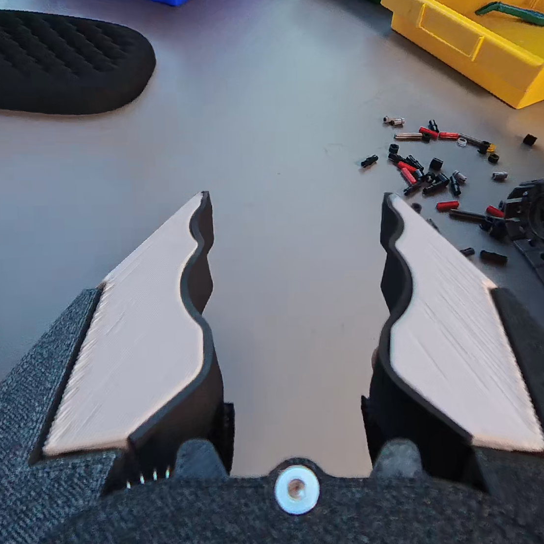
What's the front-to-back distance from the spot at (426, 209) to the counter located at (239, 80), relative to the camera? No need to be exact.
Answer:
The counter located at (239, 80) sits 80 mm further back.
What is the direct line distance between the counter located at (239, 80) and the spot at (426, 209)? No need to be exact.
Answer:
Looks like 205 mm.
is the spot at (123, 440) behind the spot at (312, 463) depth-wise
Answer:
no
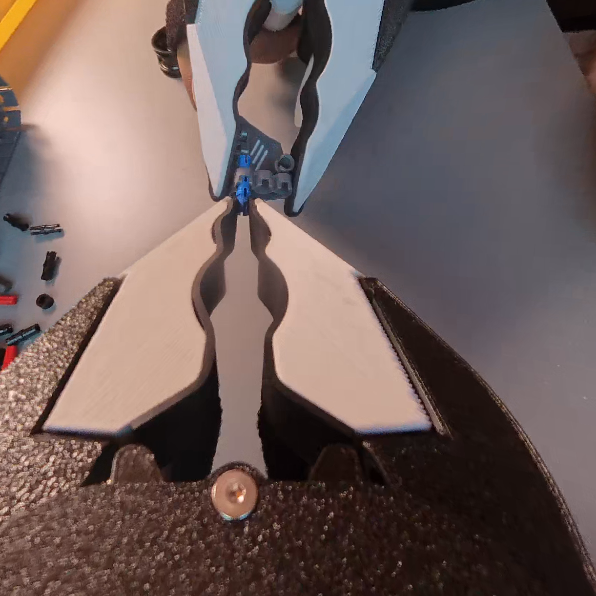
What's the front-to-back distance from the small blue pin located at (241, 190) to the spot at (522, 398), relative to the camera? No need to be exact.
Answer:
The spot at (522, 398) sits 42 mm further back.
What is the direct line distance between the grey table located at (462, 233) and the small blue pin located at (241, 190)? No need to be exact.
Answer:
Looks like 123 mm.
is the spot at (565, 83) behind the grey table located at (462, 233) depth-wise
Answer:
yes
